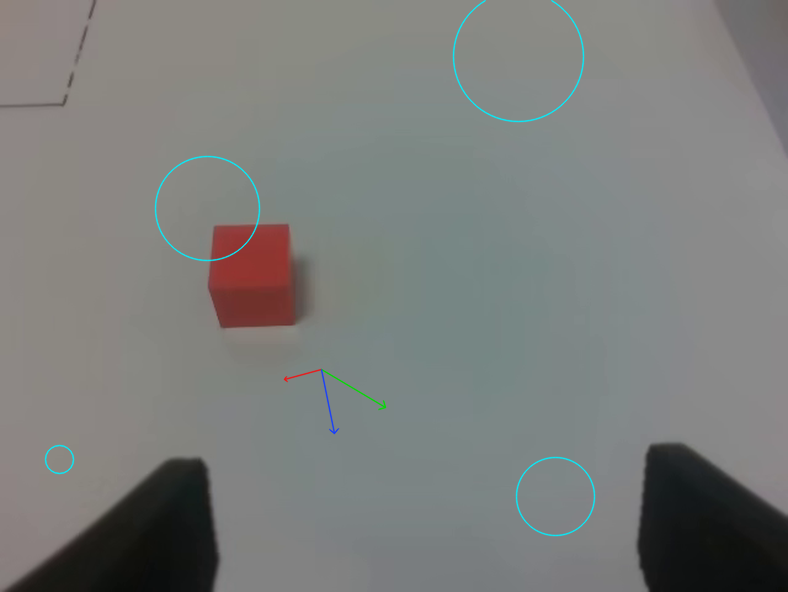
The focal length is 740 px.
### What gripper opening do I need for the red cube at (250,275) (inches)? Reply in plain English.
In reality, the red cube at (250,275) is 1.7 inches wide.

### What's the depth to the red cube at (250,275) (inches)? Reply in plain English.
The depth of the red cube at (250,275) is 15.0 inches.

